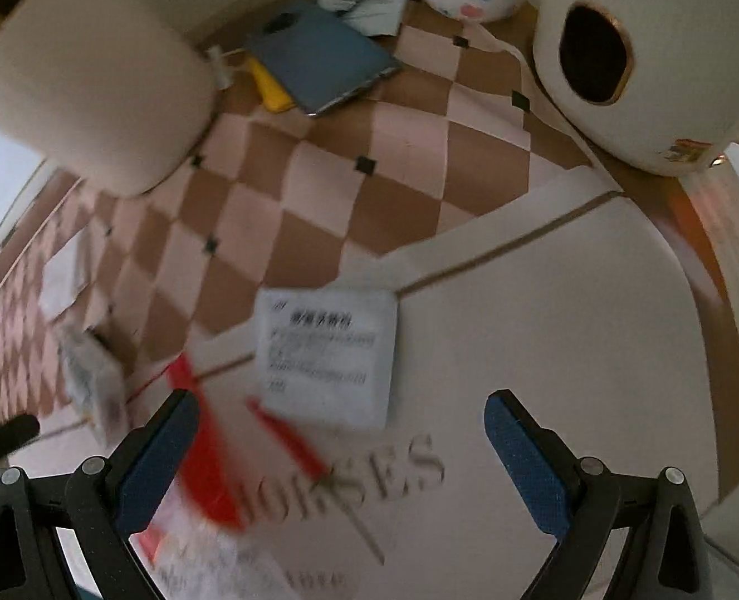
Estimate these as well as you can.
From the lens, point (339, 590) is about 15 centimetres away.
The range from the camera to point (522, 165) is 17 centimetres.
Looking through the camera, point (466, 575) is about 14 centimetres away.
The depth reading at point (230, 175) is 22 centimetres.
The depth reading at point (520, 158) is 17 centimetres.
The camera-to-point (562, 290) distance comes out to 15 centimetres.
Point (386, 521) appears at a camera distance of 15 centimetres.
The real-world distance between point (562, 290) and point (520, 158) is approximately 8 centimetres.
